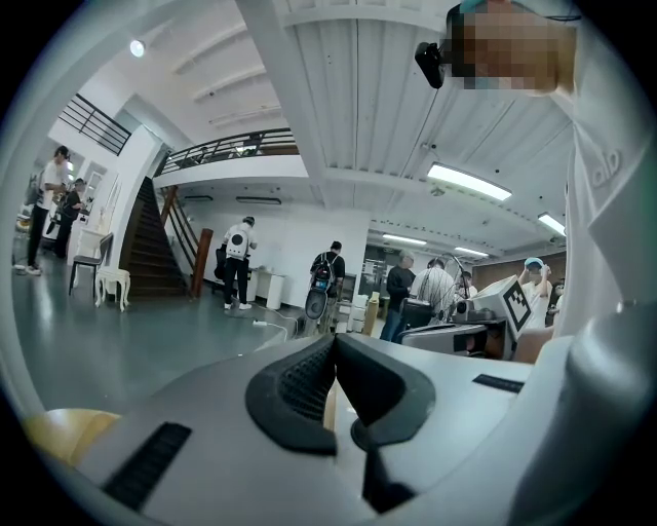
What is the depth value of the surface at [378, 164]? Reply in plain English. The z-distance from the camera to the surface at [378, 164] is 2.066 meters.
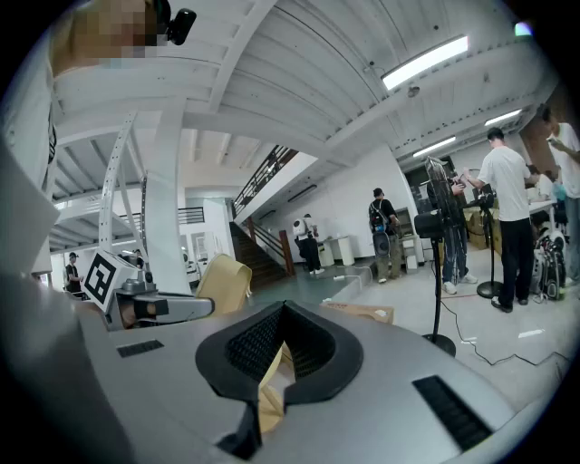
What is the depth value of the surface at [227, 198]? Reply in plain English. The z-distance from the camera to the surface at [227, 198] is 7.143 meters.
